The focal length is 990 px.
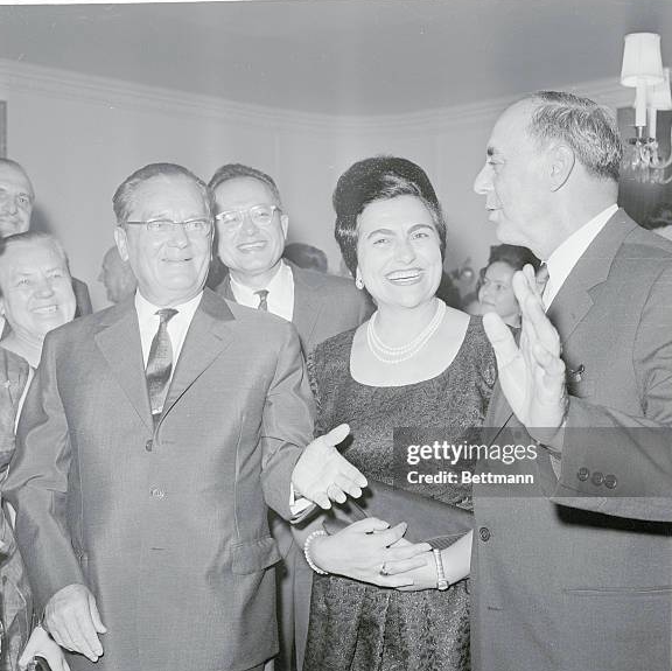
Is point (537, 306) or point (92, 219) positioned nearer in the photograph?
point (537, 306)

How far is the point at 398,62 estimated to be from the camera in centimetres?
306

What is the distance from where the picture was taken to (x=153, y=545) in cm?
291

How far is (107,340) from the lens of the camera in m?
3.01

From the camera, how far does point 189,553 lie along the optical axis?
2.89 meters

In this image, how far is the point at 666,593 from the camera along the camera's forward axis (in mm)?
2802

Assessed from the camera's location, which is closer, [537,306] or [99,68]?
[537,306]

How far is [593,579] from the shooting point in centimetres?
277

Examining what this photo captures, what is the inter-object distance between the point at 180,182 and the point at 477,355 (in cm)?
103

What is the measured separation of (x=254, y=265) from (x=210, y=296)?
165 millimetres

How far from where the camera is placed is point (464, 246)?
9.63 feet

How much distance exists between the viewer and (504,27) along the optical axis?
301cm

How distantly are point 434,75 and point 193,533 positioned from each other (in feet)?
5.12

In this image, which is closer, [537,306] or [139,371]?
[537,306]

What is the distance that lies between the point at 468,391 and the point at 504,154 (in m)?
0.71

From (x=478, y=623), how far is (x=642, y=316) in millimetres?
980

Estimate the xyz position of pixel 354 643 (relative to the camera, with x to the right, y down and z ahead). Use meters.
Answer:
(0.05, 0.90, 2.89)

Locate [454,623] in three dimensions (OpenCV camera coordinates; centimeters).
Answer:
(34, 83, 287)

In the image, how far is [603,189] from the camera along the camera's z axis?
9.43ft

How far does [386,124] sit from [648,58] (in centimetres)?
80

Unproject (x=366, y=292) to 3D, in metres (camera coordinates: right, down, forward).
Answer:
(0.09, -0.13, 2.97)
